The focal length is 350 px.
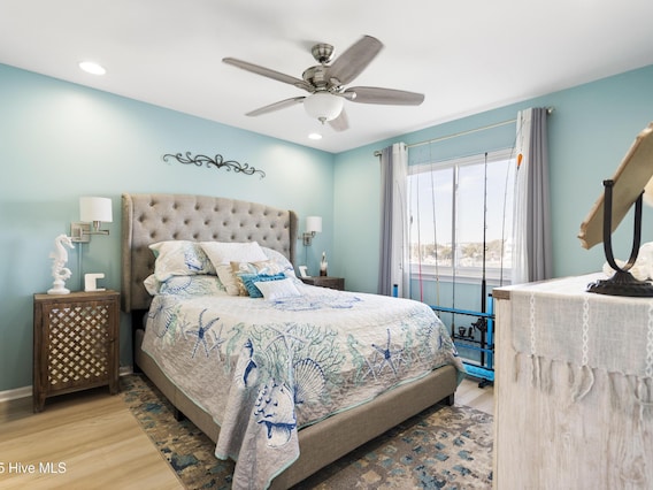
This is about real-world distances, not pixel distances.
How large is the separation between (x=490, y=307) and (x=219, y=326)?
256cm

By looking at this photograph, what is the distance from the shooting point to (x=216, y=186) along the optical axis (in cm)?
376

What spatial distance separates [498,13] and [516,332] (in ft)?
6.36

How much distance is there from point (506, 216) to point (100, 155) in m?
3.72

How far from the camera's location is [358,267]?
4569 mm

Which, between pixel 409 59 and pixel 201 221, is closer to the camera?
pixel 409 59

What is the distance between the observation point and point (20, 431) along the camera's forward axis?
216 cm

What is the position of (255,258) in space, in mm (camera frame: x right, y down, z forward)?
(-670, 127, 3295)

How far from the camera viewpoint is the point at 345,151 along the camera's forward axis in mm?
4794

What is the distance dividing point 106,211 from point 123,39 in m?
1.25

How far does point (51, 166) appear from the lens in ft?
9.21

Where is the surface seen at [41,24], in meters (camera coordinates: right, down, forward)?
(-1.74, -1.35, 2.14)

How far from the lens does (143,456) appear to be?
74.9 inches

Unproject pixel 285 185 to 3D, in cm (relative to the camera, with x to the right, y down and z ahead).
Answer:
(-51, -75, 436)

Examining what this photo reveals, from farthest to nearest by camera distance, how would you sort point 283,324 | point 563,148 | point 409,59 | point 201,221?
1. point 201,221
2. point 563,148
3. point 409,59
4. point 283,324

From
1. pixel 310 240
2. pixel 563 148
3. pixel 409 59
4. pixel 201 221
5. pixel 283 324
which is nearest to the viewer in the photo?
pixel 283 324

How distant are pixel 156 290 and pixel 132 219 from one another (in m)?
0.69

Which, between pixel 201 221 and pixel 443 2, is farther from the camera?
pixel 201 221

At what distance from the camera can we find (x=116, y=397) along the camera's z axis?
2.65 metres

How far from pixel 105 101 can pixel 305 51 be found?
1.93 metres

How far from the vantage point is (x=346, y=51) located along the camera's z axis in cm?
178

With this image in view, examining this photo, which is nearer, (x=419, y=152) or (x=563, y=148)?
(x=563, y=148)

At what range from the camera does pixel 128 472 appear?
1.76m
